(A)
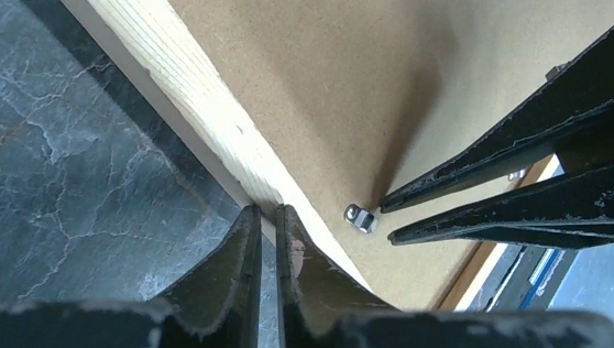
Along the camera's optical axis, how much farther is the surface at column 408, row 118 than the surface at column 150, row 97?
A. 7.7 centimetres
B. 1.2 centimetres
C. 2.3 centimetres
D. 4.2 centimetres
A.
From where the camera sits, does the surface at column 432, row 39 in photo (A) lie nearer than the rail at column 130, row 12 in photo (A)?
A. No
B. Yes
A.
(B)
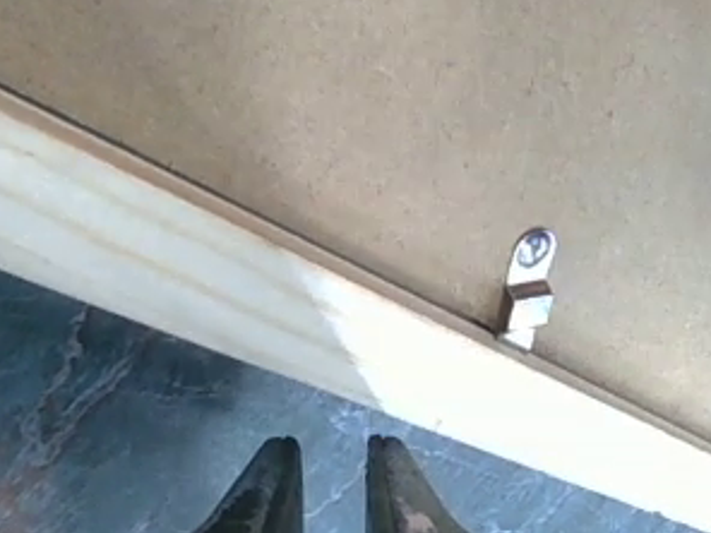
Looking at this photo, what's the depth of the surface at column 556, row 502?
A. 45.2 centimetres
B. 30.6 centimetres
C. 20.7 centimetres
C.
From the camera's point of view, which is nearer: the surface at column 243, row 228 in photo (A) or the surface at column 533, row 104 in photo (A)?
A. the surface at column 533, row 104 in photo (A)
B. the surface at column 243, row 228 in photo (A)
B.
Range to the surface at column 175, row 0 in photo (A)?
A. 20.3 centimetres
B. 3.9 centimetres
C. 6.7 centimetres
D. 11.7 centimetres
D.
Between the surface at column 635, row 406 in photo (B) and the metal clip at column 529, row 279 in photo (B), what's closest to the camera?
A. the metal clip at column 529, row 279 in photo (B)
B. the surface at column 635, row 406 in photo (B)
A.
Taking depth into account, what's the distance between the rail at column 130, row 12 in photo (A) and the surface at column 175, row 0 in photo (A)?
1.9 centimetres
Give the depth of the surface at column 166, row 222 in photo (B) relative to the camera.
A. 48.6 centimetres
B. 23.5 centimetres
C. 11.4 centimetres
C.
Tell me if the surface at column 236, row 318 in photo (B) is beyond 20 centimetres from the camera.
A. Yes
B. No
B.
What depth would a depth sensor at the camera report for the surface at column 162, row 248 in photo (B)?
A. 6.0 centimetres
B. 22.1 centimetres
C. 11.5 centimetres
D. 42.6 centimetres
C.
